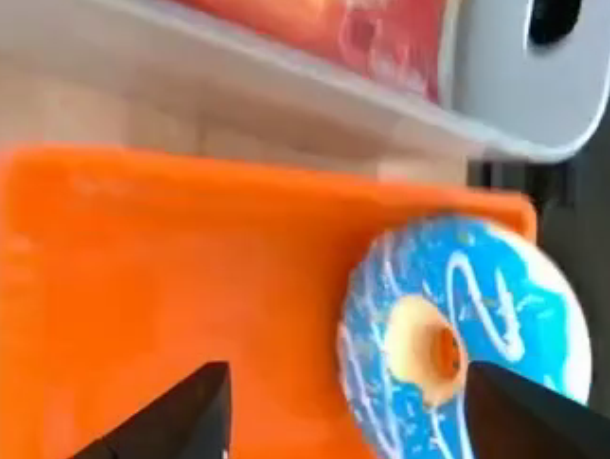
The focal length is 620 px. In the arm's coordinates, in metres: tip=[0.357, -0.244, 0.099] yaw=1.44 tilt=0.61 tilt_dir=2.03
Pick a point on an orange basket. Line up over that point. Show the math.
Orange basket: at (169, 260)
Going straight down, the gripper lands at: (169, 331)
Error right in the image ≈ 0.000 m
Error up in the image ≈ 0.022 m
Image right, in the arm's axes = (cos(yaw), sin(yaw)) = (cos(1.44), sin(1.44)) = (0.130, 0.991)
Image up, in the arm's axes = (-sin(yaw), cos(yaw)) = (-0.991, 0.130)
Move = error right × image right + error up × image up = 0.000 × (0.130, 0.991) + 0.022 × (-0.991, 0.130) = (-0.022, 0.003) m
Target = tip + move = (0.357, -0.244) + (-0.022, 0.003) = (0.335, -0.241) m
Distance to move = √((-0.022)² + 0.003²) = 0.022 m
Lined up to begin with (within 0.02 m)? 0.022 ≥ 0.02, so no
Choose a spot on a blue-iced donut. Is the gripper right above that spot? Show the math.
Blue-iced donut: at (451, 275)
Going straight down, the gripper lands at: (169, 331)
Error right in the image ≈ 0.057 m
Error up in the image ≈ 0.018 m
Image right, in the arm's axes = (cos(yaw), sin(yaw)) = (cos(1.44), sin(1.44)) = (0.130, 0.991)
Image up, in the arm's axes = (-sin(yaw), cos(yaw)) = (-0.991, 0.130)
Move = error right × image right + error up × image up = 0.057 × (0.130, 0.991) + 0.018 × (-0.991, 0.130) = (-0.010, 0.059) m
Target = tip + move = (0.357, -0.244) + (-0.010, 0.059) = (0.347, -0.185) m
Distance to move = √((-0.010)² + 0.059²) = 0.060 m
Lined up (within 0.02 m)? 0.060 ≥ 0.02, so no
